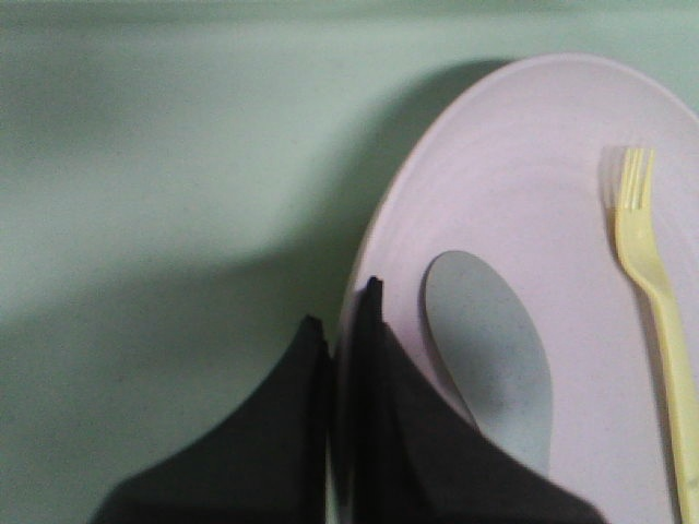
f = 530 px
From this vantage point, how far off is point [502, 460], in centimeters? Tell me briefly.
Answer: Around 7.2 cm.
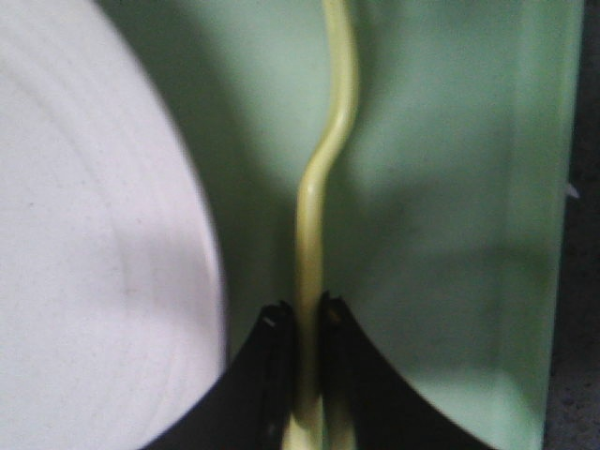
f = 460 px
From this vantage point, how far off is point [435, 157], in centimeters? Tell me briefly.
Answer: Around 11.5 cm.
